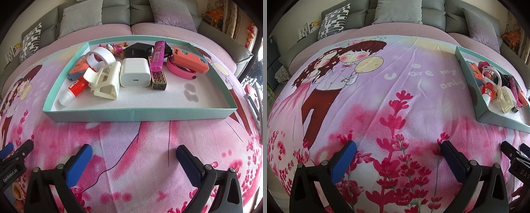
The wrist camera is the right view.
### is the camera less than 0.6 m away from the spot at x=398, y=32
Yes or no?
Yes.

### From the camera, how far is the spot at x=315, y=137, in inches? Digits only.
4.1

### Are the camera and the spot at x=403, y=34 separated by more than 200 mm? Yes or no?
Yes.

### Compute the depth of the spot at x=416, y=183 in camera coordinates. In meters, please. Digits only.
0.081

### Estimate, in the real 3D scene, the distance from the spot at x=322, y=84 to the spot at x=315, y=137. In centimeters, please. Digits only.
11.9

